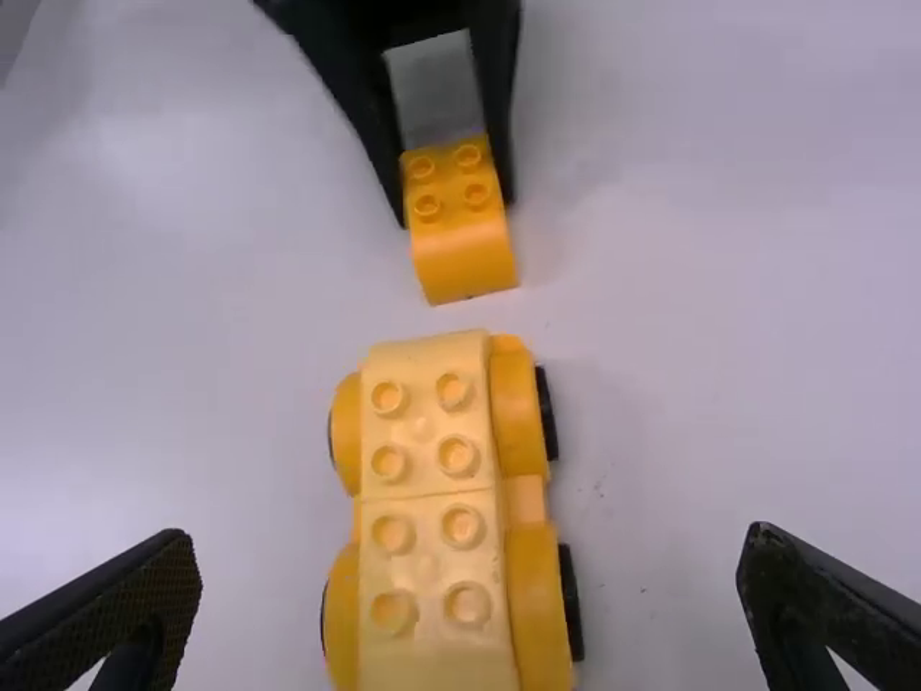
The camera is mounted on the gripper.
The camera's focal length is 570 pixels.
- sideways and vertical correction to aim the gripper at the yellow block located at (452, 195)?
- left 0.4 cm and up 3.8 cm
